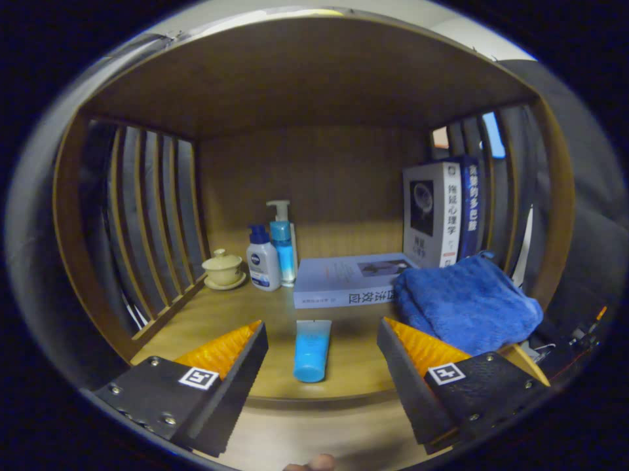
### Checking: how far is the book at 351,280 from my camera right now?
Around 33.7 cm.

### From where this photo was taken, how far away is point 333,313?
Around 29.4 cm.

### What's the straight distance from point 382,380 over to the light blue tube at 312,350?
Around 8.1 cm.

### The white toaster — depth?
White toaster not found.

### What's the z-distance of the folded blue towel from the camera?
Around 18.7 cm.

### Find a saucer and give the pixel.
237,284

